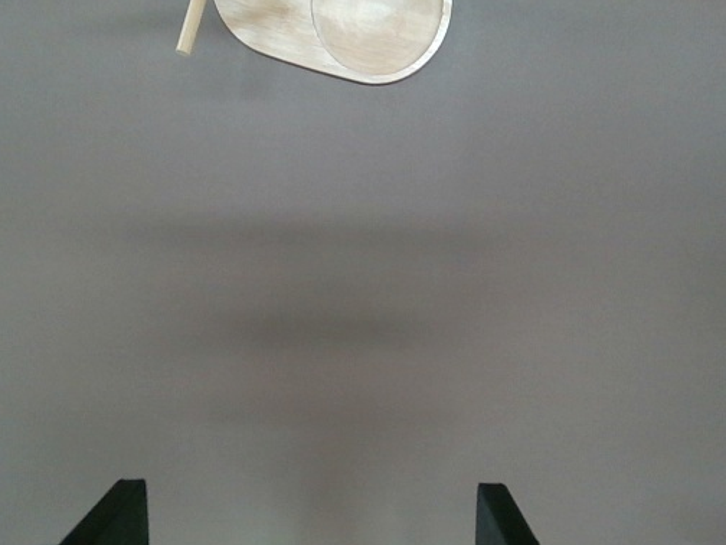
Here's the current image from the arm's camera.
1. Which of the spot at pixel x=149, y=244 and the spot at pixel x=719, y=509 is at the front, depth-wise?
Looks like the spot at pixel x=149, y=244.
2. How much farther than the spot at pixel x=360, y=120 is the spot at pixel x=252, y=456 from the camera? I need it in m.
The spot at pixel x=252, y=456 is 0.104m farther back.
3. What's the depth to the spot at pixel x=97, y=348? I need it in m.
I'd say 0.592m.
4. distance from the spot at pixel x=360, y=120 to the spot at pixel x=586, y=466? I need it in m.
Close to 0.478m.
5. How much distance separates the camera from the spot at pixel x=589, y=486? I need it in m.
I'd say 0.672m.
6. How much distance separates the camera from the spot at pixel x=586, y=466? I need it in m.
Estimated at 0.662m.
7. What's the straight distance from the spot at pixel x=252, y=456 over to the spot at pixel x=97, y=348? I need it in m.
Looks like 0.212m.
